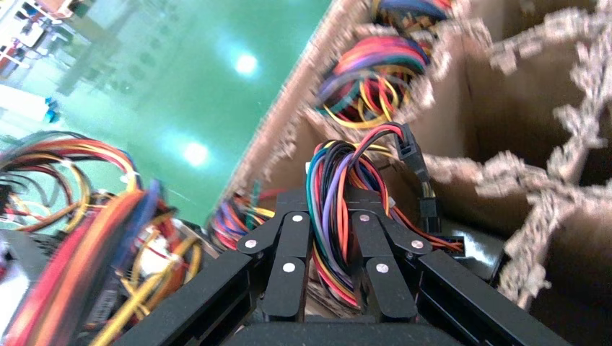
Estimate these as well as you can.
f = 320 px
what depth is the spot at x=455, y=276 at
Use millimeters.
about 93 millimeters

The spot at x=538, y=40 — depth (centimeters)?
about 17.7 centimeters

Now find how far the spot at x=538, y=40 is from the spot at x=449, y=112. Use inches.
about 2.4 inches

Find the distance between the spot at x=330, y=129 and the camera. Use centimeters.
about 22.1 centimeters

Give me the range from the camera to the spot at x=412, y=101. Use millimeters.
about 194 millimeters

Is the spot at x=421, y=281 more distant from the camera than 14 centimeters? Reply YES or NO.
NO

